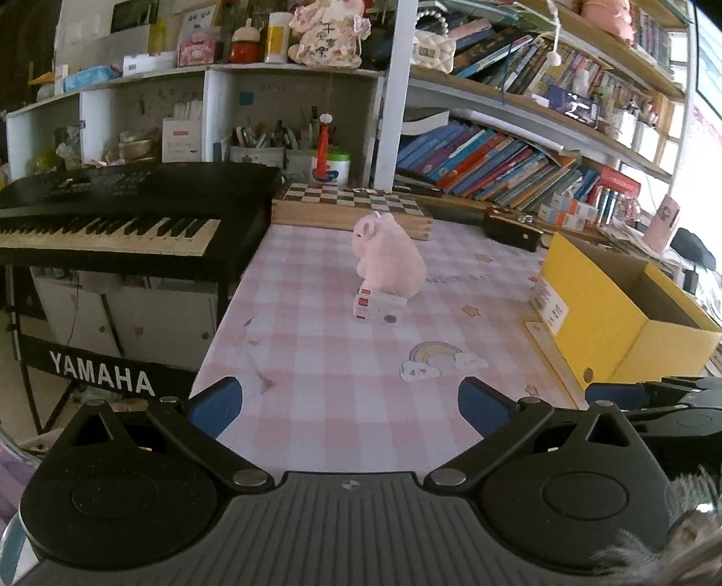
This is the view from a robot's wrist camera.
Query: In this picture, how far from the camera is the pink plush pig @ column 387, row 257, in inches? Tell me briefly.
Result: Around 15.0in.
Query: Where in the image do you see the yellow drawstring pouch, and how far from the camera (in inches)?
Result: I can't find the yellow drawstring pouch in this picture.
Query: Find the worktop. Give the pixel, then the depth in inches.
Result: column 342, row 360, 12.6in
